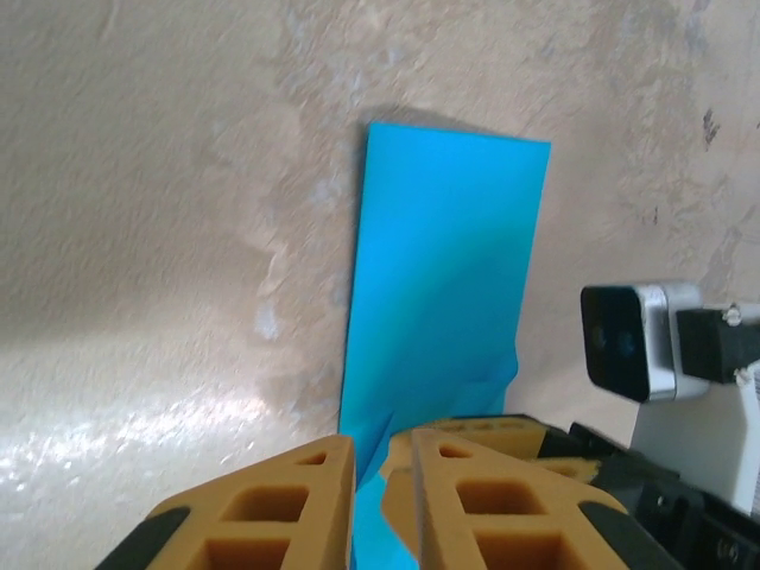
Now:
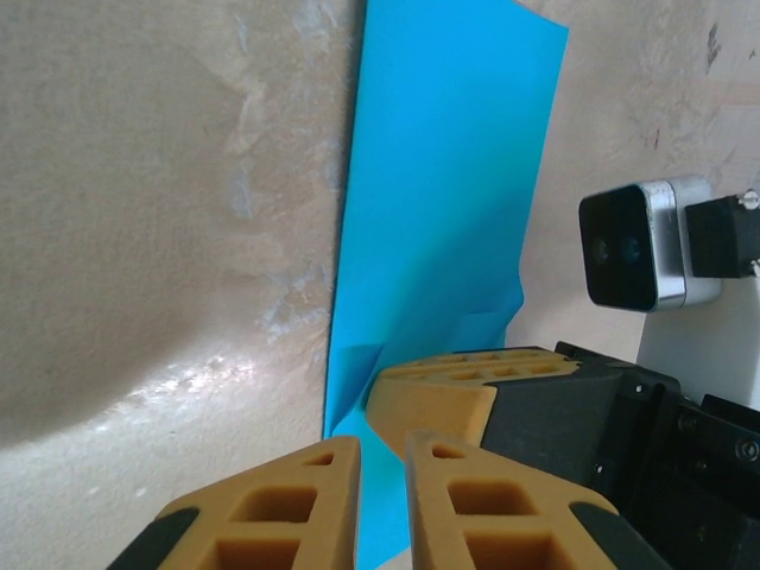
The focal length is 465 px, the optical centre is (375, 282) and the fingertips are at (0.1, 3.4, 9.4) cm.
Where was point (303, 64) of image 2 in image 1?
[315, 225]
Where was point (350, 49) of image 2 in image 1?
[352, 207]
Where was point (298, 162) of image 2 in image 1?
[313, 292]
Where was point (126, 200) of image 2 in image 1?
[188, 337]
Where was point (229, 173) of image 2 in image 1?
[260, 309]
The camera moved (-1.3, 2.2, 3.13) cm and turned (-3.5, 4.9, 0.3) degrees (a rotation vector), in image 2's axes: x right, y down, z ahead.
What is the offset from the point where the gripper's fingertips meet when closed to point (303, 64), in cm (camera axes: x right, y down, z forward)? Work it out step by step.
Match in image 1: (315, 225)
Lens distortion: small
With the camera's turn undone = (315, 225) rotated by (3.5, -4.9, -0.3) degrees = (273, 195)
Disparity in y = 195 - 64 = 131 px
Pixels from centre = 195 - 282 = -87 px
Depth = (focal length × move down - pixels from centre × move ahead) / disparity = (465 × 2.2 - (-87) × 3.13) / 131 = (1023 - (-272.31)) / 131 = 1295.31 / 131 = 9.9 cm
Right of the camera = (x - centre x) × depth / focal length = (303 - 375) × 9.9 / 465 = -1.5 cm
Down from the camera = (y - centre y) × depth / focal length = (64 - 282) × 9.9 / 465 = -4.6 cm
Offset = (right, down, depth) - fingertips = (-1.5, -4.6, 9.9) - (0.1, 3.4, 9.4) = (-1.6, -8.0, 0.5) cm
Is that point where the fingertips would close? no
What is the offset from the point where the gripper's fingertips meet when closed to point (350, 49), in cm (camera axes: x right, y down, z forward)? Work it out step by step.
Match in image 1: (352, 207)
Lens distortion: small
With the camera's turn undone = (352, 207) rotated by (3.5, -4.9, -0.3) degrees = (311, 177)
Disparity in y = 177 - 49 = 128 px
Pixels from centre = 177 - 282 = -105 px
Depth = (focal length × move down - pixels from centre × move ahead) / disparity = (465 × 2.2 - (-105) × 3.13) / 128 = (1023 - (-328.65)) / 128 = 1351.65 / 128 = 10.6 cm
Right of the camera = (x - centre x) × depth / focal length = (350 - 375) × 10.6 / 465 = -0.6 cm
Down from the camera = (y - centre y) × depth / focal length = (49 - 282) × 10.6 / 465 = -5.3 cm
Offset = (right, down, depth) - fingertips = (-0.6, -5.3, 10.6) - (0.1, 3.4, 9.4) = (-0.7, -8.7, 1.2) cm
Is that point where the fingertips would close? no
